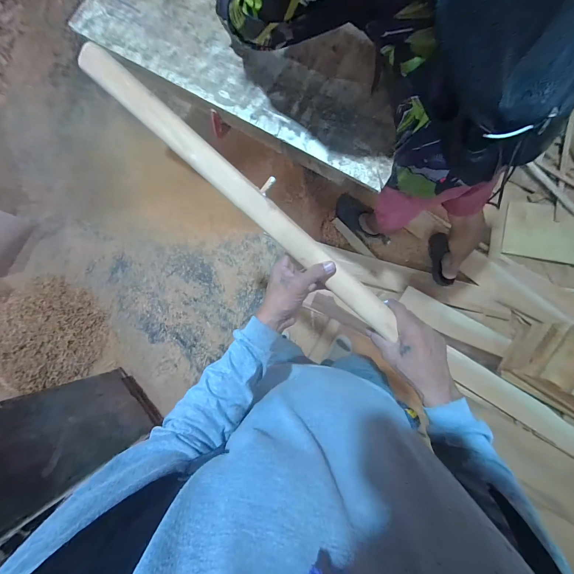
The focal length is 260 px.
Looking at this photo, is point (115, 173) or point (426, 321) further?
point (115, 173)

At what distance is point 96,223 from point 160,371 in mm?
924

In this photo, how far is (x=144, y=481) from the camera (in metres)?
0.22

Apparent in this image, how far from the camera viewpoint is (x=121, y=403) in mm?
1118

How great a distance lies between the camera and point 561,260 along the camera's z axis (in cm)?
119.1

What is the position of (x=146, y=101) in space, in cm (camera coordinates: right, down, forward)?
(-19.3, -25.6, 36.2)

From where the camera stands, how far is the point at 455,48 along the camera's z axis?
0.38 metres

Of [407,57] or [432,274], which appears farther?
[432,274]

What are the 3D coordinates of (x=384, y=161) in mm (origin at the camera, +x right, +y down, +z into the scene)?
(237, -306, 639)

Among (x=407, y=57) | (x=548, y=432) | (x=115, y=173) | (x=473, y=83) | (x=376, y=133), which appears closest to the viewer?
(x=473, y=83)

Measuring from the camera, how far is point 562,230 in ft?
3.89

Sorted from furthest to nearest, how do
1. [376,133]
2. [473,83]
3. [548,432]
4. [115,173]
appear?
[115,173] → [548,432] → [376,133] → [473,83]

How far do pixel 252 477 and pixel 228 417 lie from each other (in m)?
0.18

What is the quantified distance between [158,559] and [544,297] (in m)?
1.61

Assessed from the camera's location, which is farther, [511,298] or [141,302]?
[141,302]

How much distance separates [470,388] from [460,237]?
0.76 meters

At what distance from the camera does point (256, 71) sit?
2.326 feet

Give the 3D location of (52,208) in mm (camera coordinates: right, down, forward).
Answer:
(-1341, -447, 1506)

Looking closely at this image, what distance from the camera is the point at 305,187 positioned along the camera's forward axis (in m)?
1.28

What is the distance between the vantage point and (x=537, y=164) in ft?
4.12

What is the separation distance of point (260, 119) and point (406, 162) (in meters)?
0.39

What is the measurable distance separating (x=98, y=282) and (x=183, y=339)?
1.956 feet

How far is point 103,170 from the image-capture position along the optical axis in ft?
4.84
